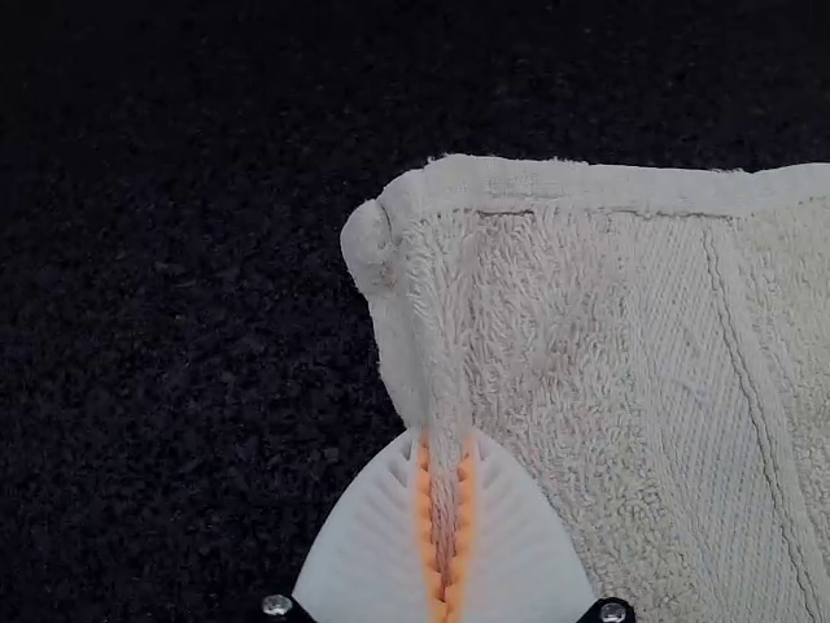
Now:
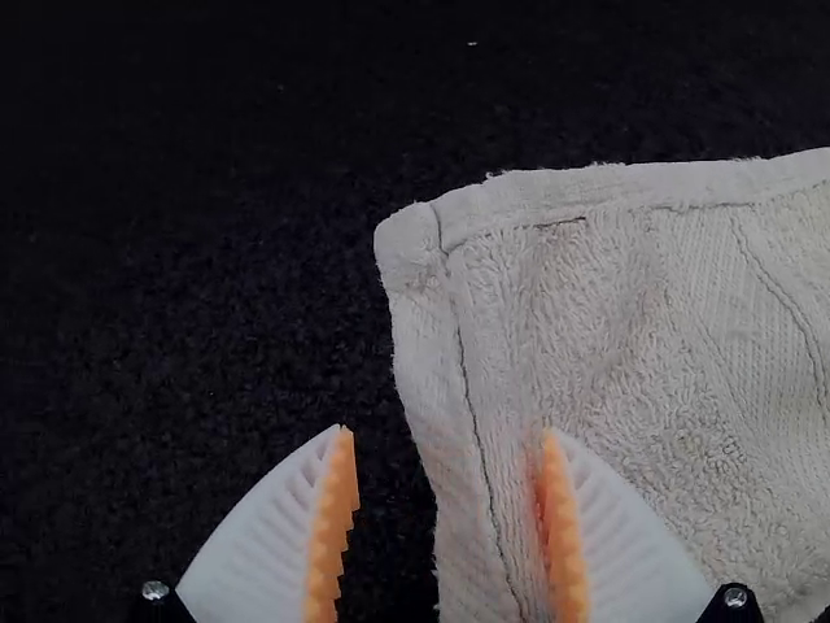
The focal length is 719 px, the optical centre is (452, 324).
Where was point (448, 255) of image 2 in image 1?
moved
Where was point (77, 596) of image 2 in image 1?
out of view
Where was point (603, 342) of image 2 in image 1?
moved
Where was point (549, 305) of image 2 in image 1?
moved
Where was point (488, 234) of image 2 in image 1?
moved
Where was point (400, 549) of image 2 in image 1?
out of view
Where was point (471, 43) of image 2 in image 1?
out of view
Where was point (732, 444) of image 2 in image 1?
moved
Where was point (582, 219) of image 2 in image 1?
moved
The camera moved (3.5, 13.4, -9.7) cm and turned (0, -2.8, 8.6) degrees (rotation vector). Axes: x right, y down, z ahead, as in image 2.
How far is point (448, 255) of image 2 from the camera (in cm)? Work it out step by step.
Same point in image 1: it moved, so can't triangulate
Depth by eye ≈ 14.7 cm
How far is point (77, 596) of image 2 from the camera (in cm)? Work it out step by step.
Same point in image 1: out of view, so can't triangulate
Depth by eye ≈ 13.8 cm
